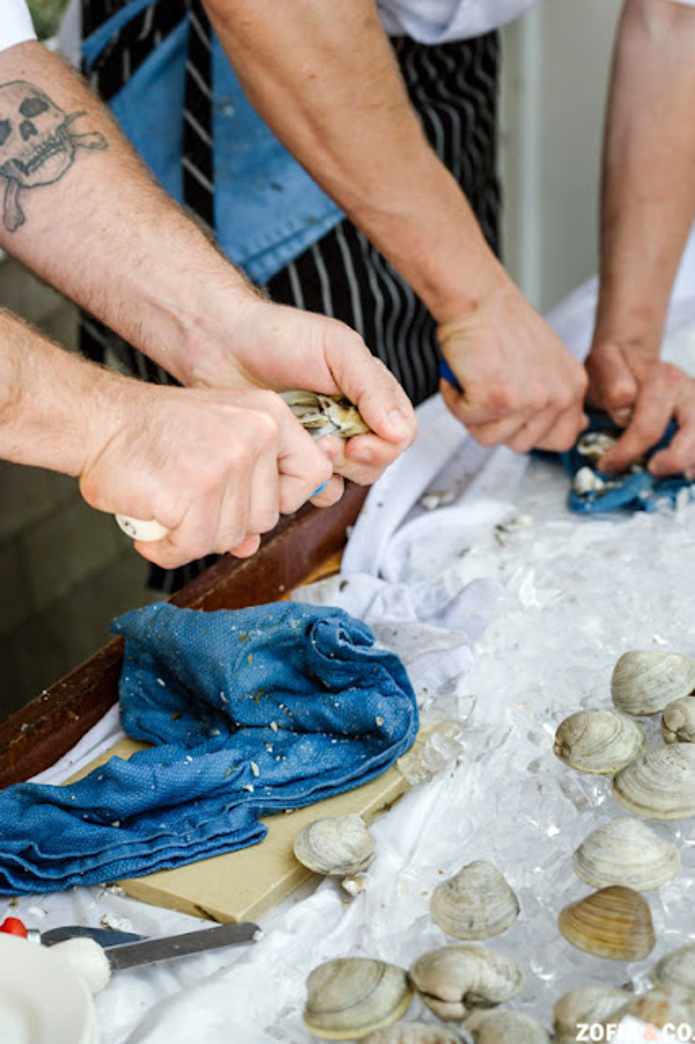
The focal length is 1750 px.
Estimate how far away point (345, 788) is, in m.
1.136
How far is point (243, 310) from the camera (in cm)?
131.1
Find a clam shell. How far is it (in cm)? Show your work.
Pixel: (465, 979)
Edges: (411, 981), (522, 977)
Span in the image = sqrt((522 - 411)^2 + (981 - 977)^2) = 111 px
True span: about 6.0 cm
Depth = focal length * true span / span in the image = 1750 * 6.0 / 111 = 94.6 cm
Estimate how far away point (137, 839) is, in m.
1.092
